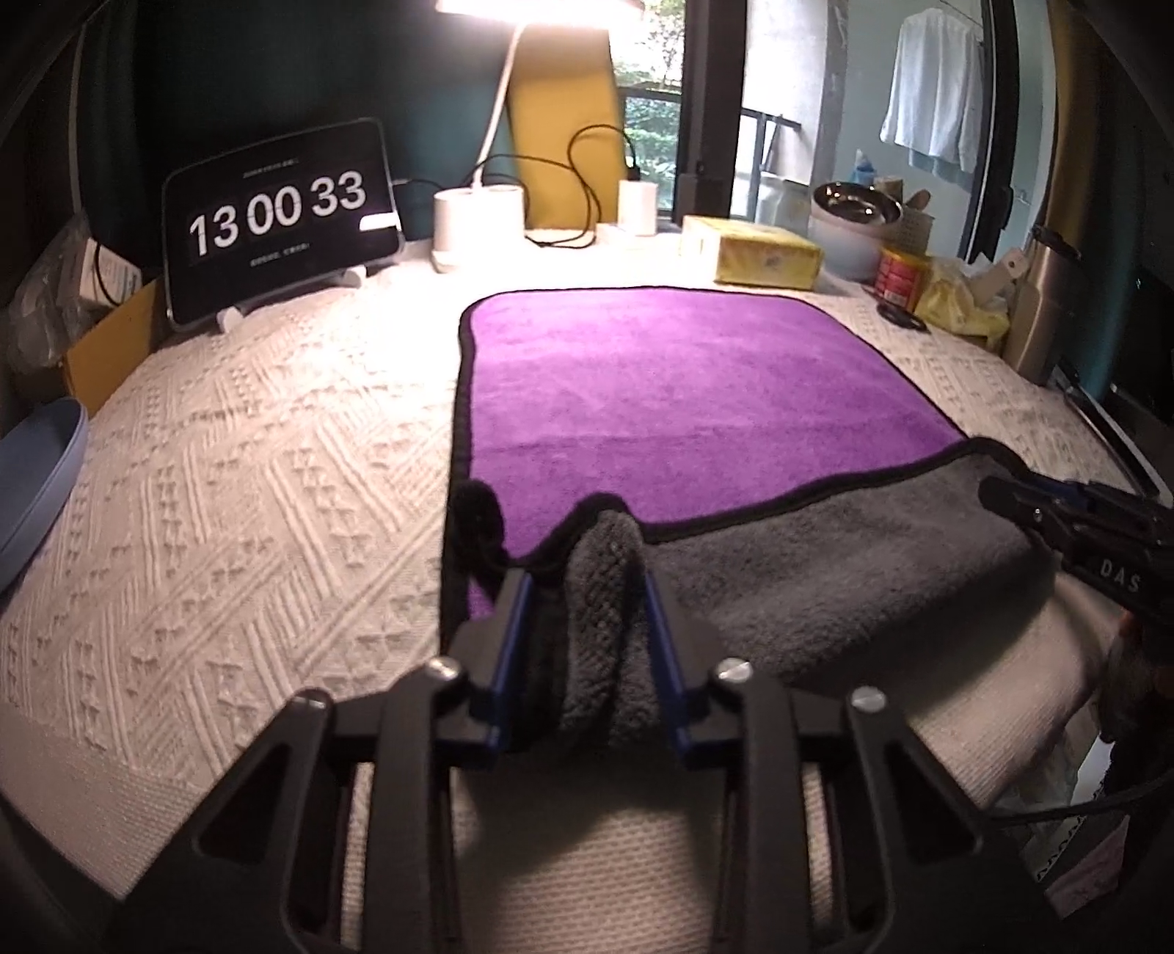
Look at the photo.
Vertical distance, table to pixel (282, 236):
6.4 centimetres
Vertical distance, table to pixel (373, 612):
0.0 centimetres
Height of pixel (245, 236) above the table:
7.7 centimetres
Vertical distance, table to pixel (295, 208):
8.7 centimetres
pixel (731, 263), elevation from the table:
1.8 centimetres
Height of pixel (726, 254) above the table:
2.7 centimetres
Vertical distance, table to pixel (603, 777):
0.0 centimetres
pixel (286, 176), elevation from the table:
12.4 centimetres
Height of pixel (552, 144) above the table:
11.4 centimetres
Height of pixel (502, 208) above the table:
4.8 centimetres
